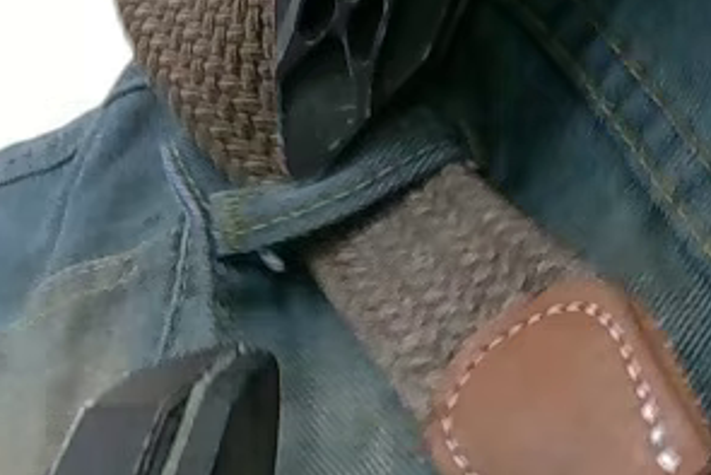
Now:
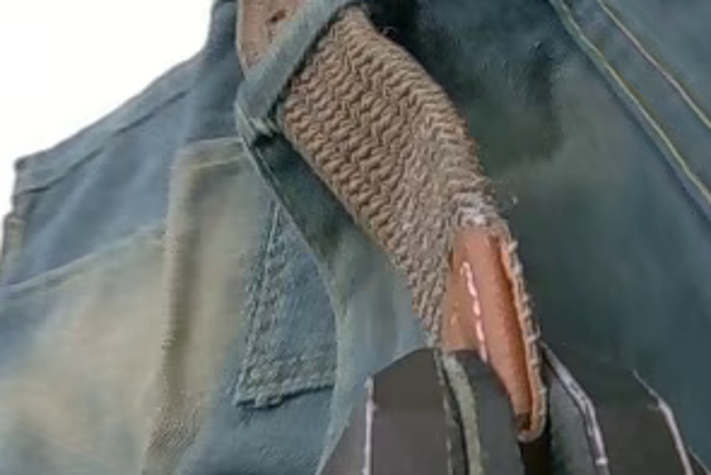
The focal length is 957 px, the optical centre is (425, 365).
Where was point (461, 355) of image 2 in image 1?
on the gripper
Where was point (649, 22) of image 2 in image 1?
out of view
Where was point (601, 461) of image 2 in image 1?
on the gripper
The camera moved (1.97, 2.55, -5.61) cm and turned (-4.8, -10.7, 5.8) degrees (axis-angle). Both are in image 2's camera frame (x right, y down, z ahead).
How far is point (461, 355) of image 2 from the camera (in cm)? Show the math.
Same point in image 1: it moves with the camera, so can't triangulate
Depth ≈ 8.3 cm
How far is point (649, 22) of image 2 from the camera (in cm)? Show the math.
Same point in image 1: out of view, so can't triangulate
Depth ≈ 16.0 cm
